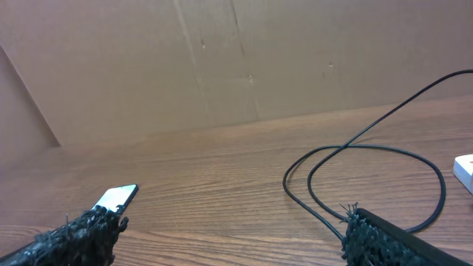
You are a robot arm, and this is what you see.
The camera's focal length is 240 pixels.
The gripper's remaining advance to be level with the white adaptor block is 0.184 meters.
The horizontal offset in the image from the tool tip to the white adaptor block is 0.283 meters right.
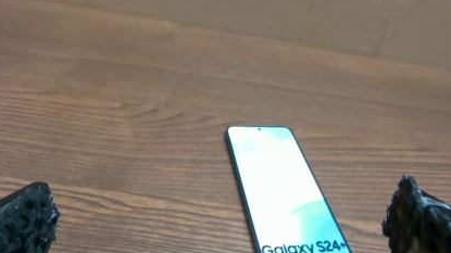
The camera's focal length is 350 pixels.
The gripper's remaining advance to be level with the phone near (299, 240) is 0.122 meters.
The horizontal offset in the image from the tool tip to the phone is 0.056 meters right.
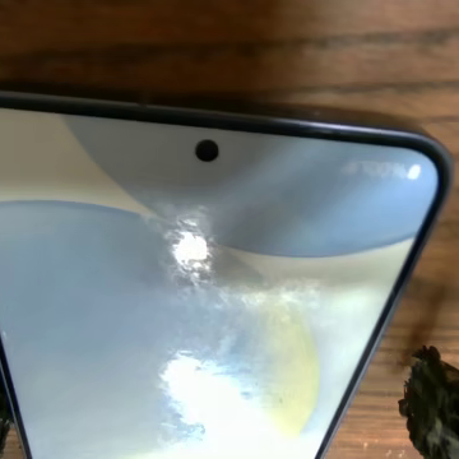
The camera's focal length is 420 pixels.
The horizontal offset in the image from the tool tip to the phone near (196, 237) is 0.003 meters left.
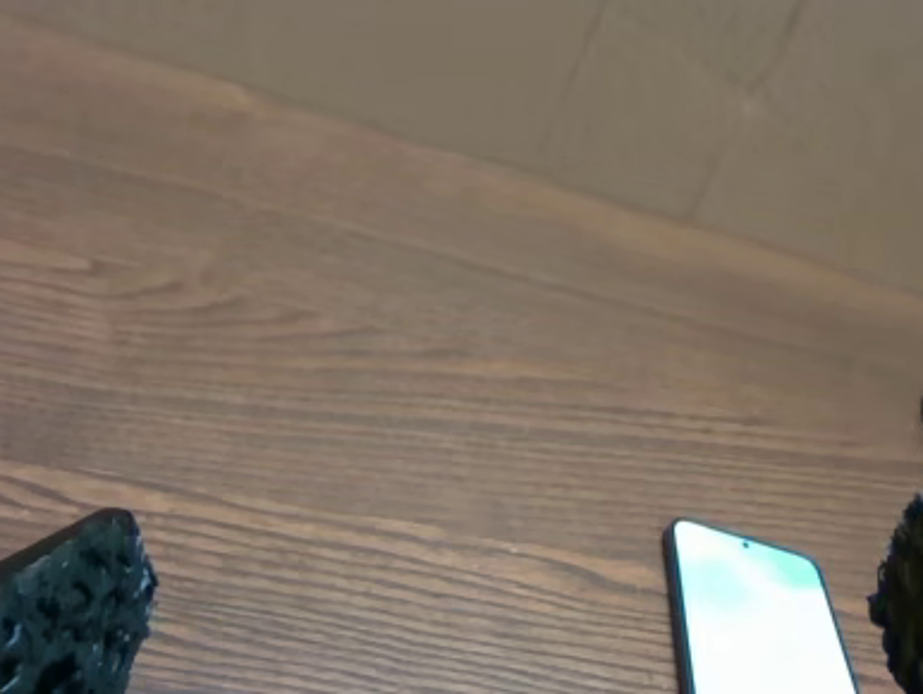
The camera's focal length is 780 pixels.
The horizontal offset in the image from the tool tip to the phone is 0.093 meters right.
